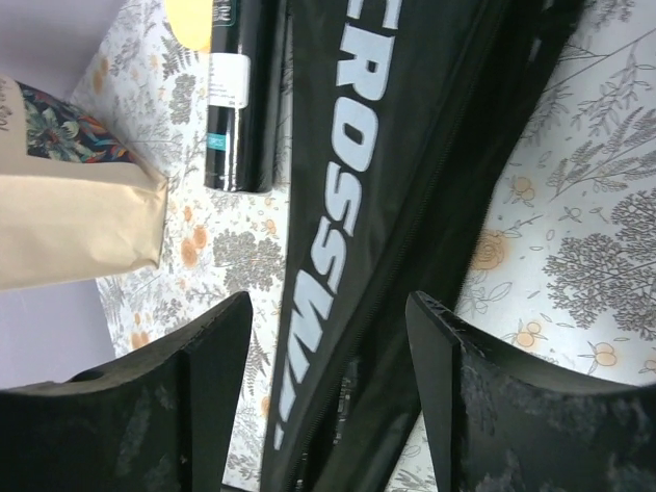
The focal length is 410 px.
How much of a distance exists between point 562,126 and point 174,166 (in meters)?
0.465

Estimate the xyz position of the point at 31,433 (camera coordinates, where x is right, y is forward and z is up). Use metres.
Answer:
(-0.035, 0.047, -0.022)

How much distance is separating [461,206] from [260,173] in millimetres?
193

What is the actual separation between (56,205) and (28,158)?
0.061 metres

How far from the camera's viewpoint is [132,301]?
704 millimetres

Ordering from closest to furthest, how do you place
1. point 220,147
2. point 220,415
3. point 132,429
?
point 132,429, point 220,415, point 220,147

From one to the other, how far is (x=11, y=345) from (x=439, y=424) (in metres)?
0.873

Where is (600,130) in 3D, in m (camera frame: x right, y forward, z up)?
(0.158, 0.234, 0.067)

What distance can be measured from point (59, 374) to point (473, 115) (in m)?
0.857

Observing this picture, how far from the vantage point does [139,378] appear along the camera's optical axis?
0.073 m

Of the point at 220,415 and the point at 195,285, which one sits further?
the point at 195,285

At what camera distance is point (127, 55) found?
0.589 m

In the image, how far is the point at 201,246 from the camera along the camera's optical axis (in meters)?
0.534

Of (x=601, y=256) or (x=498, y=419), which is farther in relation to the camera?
(x=601, y=256)

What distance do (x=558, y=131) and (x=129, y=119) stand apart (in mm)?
585

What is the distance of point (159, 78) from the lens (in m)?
0.541

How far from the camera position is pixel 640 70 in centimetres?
21.8

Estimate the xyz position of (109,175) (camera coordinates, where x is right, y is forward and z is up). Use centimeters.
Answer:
(-28.5, 53.0, 9.2)

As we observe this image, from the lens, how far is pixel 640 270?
23.1cm

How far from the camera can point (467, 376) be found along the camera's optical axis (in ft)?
0.279

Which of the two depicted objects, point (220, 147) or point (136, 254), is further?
point (136, 254)

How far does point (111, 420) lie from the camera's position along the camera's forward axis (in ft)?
0.188

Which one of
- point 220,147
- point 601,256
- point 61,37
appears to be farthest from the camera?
point 61,37
